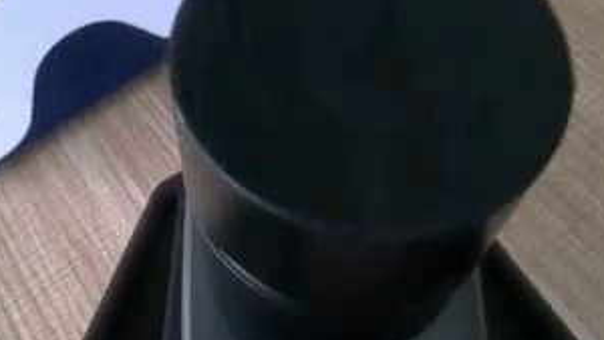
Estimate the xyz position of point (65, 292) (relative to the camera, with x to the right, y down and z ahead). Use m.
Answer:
(-0.072, 0.037, 0.192)

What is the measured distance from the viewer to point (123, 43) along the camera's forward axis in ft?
0.680

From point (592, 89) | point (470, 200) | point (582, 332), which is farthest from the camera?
point (592, 89)

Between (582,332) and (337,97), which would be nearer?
(337,97)

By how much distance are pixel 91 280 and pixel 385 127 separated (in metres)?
0.161

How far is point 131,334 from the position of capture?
0.089 m

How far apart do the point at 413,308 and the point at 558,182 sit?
14.5 cm

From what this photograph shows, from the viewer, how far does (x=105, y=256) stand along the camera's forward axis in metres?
0.196

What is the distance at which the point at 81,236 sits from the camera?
0.658 feet

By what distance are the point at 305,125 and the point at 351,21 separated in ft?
0.035

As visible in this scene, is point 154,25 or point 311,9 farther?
point 154,25

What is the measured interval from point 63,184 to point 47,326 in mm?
49

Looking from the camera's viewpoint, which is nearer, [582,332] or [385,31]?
[385,31]

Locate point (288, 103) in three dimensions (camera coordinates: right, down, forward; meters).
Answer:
(-0.001, -0.005, 0.053)

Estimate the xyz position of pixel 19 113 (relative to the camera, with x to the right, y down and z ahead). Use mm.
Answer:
(-88, -18, 199)

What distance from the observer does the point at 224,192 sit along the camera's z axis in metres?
0.052

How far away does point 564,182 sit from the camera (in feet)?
0.637

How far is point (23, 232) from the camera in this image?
0.204 m

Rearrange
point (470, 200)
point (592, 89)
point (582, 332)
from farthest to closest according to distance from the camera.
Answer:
point (592, 89)
point (582, 332)
point (470, 200)

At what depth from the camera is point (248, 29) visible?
0.056 metres

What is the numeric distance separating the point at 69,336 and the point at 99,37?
91mm

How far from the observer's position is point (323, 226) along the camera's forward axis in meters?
0.049
